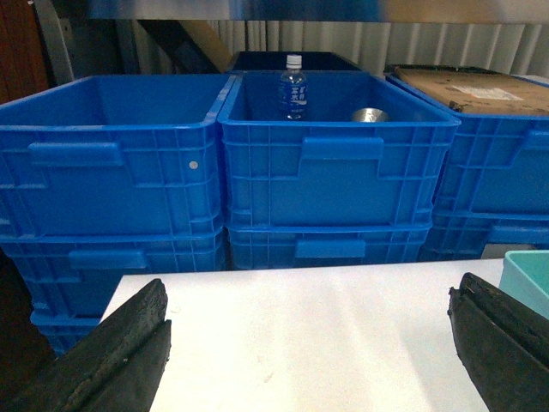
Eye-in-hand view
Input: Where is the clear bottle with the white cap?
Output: The bottle is in the middle upper blue crate.
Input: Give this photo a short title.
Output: Blue crates behind a white table
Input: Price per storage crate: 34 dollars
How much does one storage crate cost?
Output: 34 dollars
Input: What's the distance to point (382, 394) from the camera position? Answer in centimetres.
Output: 34.4
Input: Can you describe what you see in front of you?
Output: I see an empty white table with stacked blue plastic crates behind it, a bottle with a white cap in one crate, part of a teal container at the right, and dark gripper fingers in the foreground.
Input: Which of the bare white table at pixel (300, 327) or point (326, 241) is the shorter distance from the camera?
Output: bare white table at pixel (300, 327)
